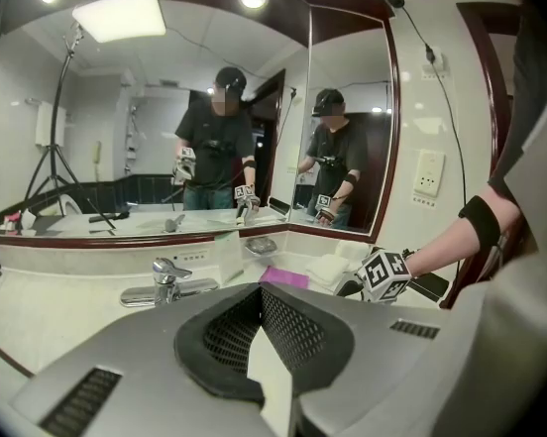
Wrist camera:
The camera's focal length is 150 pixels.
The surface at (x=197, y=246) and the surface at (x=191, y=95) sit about 167cm from each other.
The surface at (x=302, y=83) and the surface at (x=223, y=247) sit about 110cm from each other.
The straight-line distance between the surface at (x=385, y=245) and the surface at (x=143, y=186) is 284cm.
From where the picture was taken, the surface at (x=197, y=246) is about 42cm away.
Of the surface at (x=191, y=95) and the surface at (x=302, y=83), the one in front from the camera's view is the surface at (x=302, y=83).
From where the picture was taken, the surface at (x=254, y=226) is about 52cm away.
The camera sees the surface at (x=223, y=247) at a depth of 41cm.
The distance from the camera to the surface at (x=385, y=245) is 55cm.
